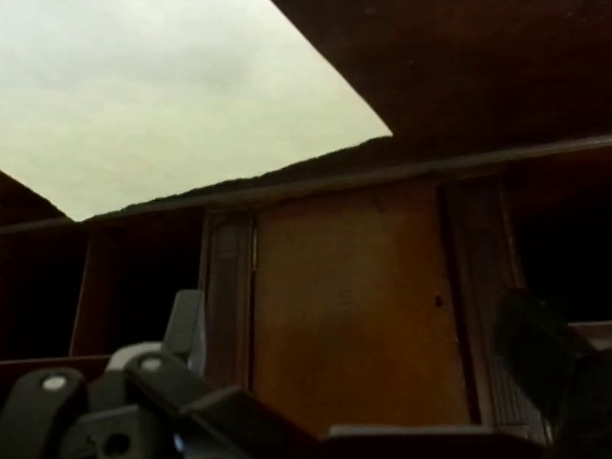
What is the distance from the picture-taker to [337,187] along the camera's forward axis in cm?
45.7

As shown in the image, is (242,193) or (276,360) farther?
(242,193)

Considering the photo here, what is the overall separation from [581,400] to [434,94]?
0.30 meters

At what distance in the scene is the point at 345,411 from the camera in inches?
14.84

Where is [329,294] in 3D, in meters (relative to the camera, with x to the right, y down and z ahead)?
(0.017, 0.050, 0.418)

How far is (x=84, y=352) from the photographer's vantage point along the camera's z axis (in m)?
0.45

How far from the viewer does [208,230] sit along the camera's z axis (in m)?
0.47

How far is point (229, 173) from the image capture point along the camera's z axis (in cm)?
45.0

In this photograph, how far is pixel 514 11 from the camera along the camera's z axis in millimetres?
316

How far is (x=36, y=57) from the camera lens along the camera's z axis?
0.33 m

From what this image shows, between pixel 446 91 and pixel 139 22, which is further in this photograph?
pixel 446 91

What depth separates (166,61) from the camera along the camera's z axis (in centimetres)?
34.2

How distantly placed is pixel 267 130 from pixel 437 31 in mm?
136

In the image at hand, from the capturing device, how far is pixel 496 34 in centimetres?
32.9

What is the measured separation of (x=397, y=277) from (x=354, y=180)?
0.09 m

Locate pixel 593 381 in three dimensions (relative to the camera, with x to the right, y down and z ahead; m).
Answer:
(0.056, 0.030, 0.112)

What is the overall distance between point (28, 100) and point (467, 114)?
0.31 metres

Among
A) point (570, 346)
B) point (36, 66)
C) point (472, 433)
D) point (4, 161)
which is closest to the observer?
point (472, 433)

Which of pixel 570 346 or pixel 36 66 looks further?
pixel 36 66

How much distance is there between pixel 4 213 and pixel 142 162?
0.545 ft

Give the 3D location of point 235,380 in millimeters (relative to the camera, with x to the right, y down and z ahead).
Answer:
(-53, 113, 404)

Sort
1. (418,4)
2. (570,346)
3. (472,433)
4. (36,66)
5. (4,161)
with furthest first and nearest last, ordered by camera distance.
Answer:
(4,161) → (36,66) → (418,4) → (570,346) → (472,433)

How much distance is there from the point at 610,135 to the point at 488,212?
0.323 ft
